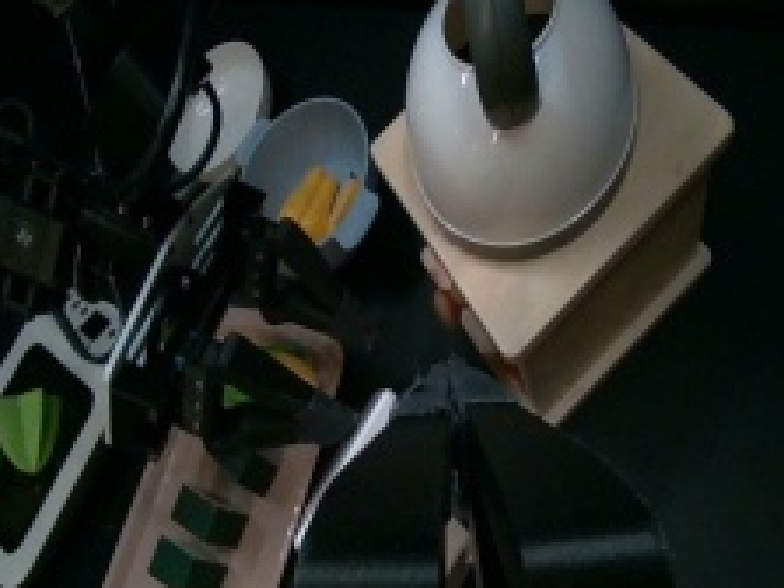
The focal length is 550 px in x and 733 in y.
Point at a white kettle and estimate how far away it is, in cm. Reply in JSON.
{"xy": [523, 106], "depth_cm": 23.0}
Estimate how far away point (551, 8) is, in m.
0.260
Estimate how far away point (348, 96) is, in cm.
53.6
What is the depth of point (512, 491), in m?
0.086
